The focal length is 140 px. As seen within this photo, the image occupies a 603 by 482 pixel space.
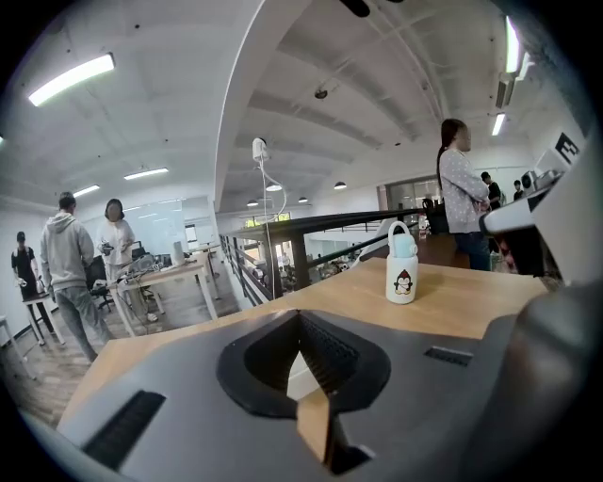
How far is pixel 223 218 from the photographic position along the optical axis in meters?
5.714

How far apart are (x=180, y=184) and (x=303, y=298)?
5.331m

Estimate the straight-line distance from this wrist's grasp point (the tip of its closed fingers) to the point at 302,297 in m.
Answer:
0.375

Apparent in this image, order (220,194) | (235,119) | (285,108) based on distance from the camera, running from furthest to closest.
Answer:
(220,194) > (285,108) > (235,119)

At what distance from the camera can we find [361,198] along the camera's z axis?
5.794 meters

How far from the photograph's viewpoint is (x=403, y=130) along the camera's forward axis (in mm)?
3277

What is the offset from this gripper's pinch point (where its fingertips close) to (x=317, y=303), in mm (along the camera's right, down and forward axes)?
(44, 138, 300)

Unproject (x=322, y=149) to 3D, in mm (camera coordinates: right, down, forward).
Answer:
(864, -3485, 4808)

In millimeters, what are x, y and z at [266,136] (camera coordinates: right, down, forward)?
(-998, -3093, 3613)

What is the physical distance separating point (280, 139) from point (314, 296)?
4851 millimetres

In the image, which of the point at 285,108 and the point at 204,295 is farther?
the point at 285,108

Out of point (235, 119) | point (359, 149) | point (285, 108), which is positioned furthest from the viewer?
point (359, 149)

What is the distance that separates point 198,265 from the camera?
113.0 cm

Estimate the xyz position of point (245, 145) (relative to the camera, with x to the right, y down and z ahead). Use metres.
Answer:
(-1.695, -2.987, 3.791)

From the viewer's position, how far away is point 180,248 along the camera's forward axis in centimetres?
120.2

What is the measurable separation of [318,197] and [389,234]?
696.7cm

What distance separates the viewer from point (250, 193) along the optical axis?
637.6cm

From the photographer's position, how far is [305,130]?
359.3 centimetres

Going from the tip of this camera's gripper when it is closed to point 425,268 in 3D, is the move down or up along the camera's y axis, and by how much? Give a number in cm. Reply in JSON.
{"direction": "down", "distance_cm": 6.7}

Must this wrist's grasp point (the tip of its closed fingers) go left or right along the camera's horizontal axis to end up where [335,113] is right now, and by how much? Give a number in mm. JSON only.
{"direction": "right", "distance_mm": 935}

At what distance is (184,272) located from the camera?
1.007 metres

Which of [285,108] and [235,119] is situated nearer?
[235,119]

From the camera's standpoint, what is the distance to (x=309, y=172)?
6.223 m

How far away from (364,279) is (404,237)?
26.0cm

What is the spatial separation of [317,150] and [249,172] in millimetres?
2872

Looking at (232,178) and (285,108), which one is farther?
(232,178)

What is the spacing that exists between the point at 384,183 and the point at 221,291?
6.422 metres
